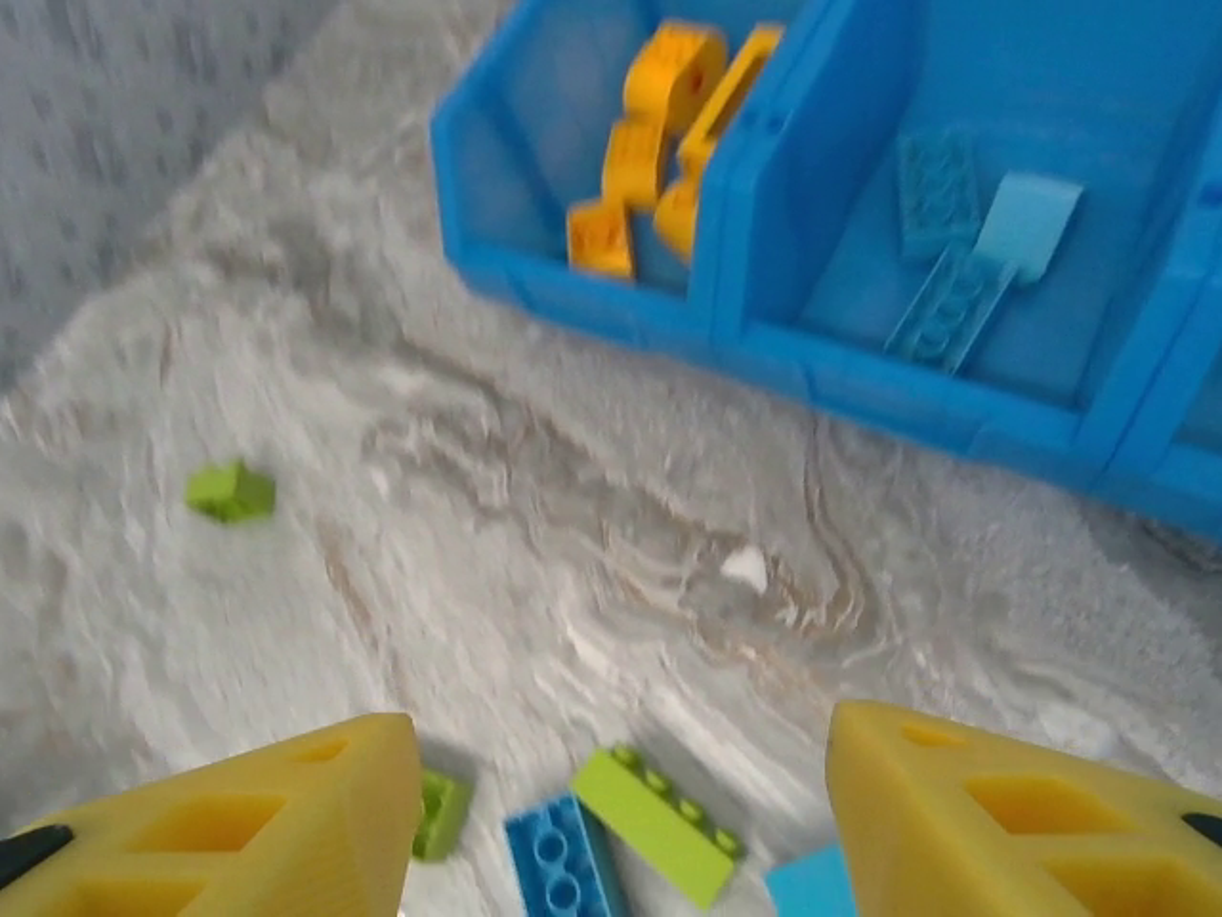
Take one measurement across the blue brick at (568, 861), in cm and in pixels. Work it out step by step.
Physical span ≈ 3.4 cm
Endpoints: (518, 874), (607, 852)
Span in the image = √((607 − 518)² + (874 − 852)²) = 92 px
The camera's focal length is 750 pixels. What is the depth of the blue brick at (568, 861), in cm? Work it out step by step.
Distance = focal length × physical span ÷ span in the image = 750 × 3.4 ÷ 92 = 27.7 cm
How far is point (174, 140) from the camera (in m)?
0.611
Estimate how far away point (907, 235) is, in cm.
34.5
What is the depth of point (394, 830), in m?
0.085
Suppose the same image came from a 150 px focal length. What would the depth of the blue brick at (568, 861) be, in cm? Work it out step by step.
Distance = focal length × physical span ÷ span in the image = 150 × 3.4 ÷ 92 = 5.5 cm
